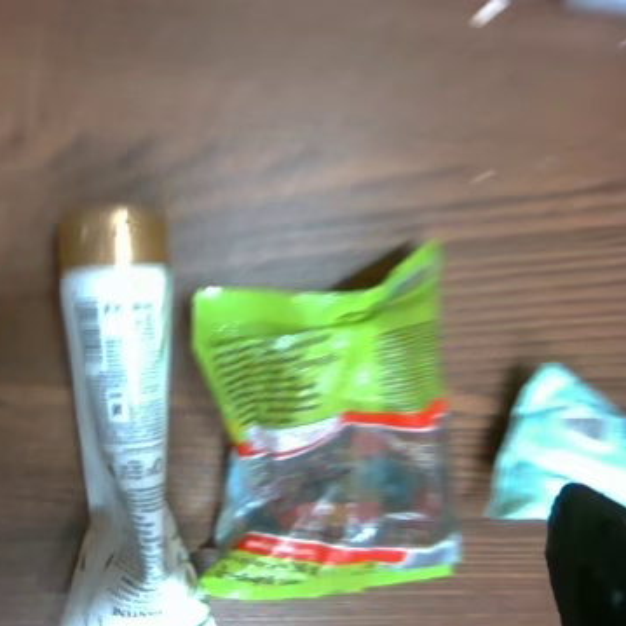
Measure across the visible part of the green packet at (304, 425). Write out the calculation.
Physical size ~ 10.6 cm
Opposite edges: (226, 431), (445, 415)
Size in the image = sqrt((445 - 226)**2 + (431 - 415)**2) = 220 px
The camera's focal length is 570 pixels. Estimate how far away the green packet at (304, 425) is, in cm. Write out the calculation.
Depth = focal length * physical size / size in the image = 570 * 10.6 / 220 = 27.5 cm
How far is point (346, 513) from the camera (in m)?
0.269
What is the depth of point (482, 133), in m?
0.304
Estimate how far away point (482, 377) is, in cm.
30.8
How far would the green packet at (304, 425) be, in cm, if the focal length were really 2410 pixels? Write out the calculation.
Depth = focal length * physical size / size in the image = 2410 * 10.6 / 220 = 116.1 cm
